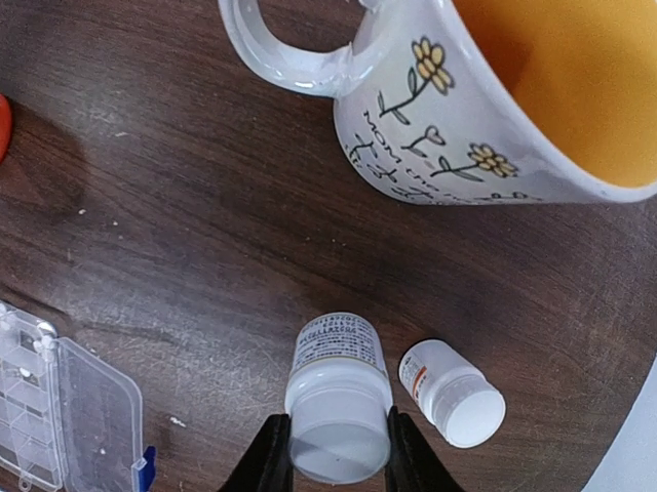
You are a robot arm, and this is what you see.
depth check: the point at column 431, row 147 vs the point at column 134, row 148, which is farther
the point at column 134, row 148
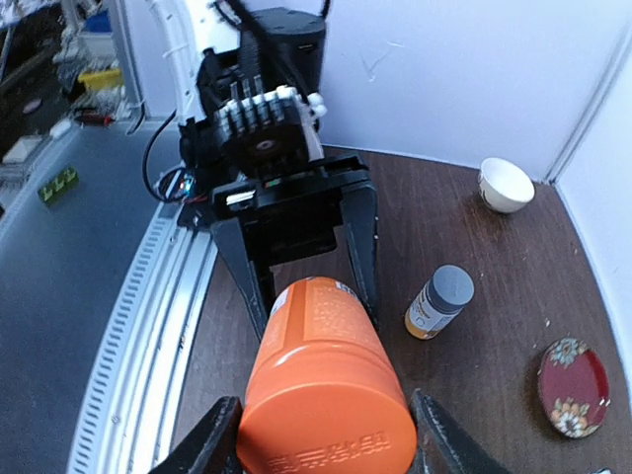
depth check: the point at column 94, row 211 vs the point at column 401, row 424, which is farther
the point at column 94, row 211
